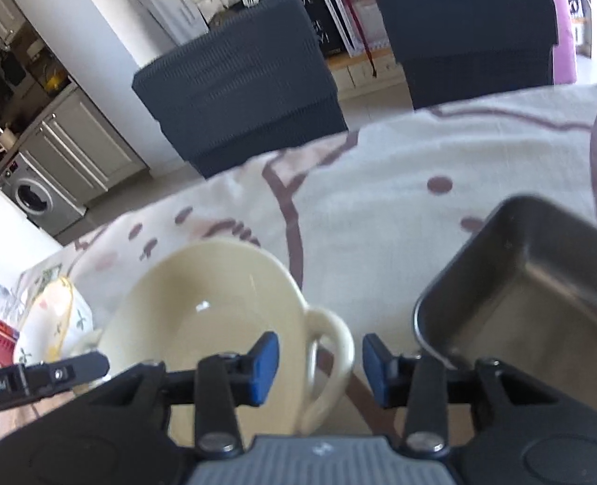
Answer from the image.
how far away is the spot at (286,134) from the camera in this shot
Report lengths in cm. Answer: 76.7
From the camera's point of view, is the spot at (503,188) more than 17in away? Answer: no
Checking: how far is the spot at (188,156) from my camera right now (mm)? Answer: 783
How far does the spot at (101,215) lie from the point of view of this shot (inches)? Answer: 94.0
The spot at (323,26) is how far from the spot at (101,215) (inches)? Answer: 80.2
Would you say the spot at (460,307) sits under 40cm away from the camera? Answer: yes
